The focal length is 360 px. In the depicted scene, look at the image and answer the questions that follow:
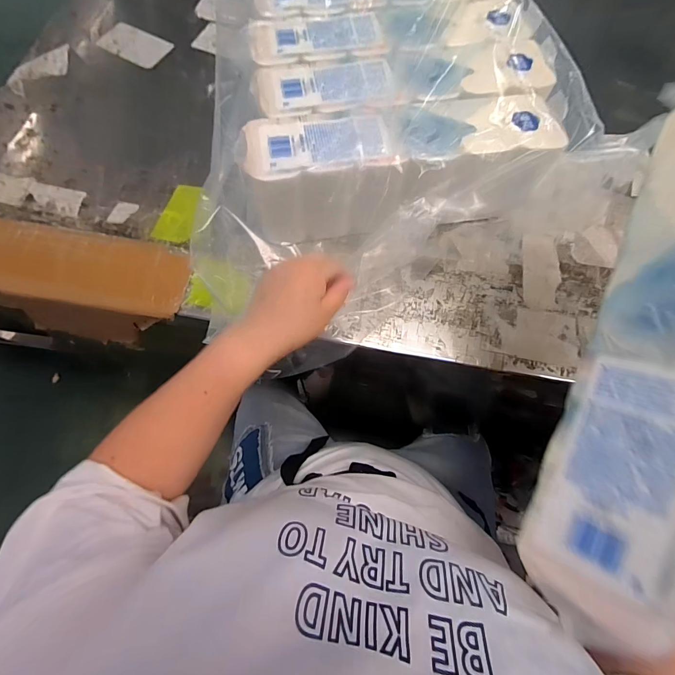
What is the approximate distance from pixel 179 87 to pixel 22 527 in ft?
2.206

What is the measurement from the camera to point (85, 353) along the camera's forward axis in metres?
1.212

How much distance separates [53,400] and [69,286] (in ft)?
3.068

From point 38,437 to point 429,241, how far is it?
1363mm

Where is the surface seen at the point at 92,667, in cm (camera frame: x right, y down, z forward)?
(-12.5, 16.8, 19.0)

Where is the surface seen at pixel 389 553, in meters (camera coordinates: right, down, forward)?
(0.041, 0.169, 0.288)

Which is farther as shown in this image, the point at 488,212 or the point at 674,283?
the point at 488,212

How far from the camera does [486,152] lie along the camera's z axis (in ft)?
1.352

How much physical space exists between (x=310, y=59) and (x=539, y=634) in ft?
2.081

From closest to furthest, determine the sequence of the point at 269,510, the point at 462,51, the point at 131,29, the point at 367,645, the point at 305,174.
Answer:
the point at 367,645 < the point at 269,510 < the point at 305,174 < the point at 462,51 < the point at 131,29

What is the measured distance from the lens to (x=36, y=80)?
2.000ft

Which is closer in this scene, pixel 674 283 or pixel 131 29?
pixel 674 283

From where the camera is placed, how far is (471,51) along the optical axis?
46.1cm

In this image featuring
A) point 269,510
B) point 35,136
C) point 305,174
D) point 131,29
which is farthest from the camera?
point 131,29

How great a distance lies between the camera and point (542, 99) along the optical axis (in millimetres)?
441

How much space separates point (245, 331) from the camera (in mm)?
318

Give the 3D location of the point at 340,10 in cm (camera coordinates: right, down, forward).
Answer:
(0.4, -46.3, 49.3)

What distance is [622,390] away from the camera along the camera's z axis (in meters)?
0.264

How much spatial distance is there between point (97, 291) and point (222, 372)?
304 mm

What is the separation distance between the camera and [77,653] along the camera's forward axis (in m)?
0.194

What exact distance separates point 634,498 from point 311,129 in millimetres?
463

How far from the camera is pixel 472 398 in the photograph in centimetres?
79.2

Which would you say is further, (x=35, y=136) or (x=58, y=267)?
(x=35, y=136)
